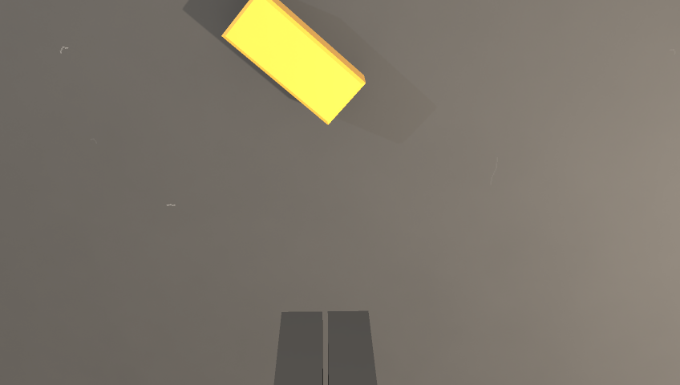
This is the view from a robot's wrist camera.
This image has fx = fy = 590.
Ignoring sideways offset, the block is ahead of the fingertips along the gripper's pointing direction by 0.184 m.
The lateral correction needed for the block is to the left.
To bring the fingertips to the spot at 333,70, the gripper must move 0.005 m to the right, 0.010 m up and 0.184 m forward.
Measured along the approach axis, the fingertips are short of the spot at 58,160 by 0.205 m.
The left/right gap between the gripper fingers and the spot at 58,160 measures 0.138 m to the left.
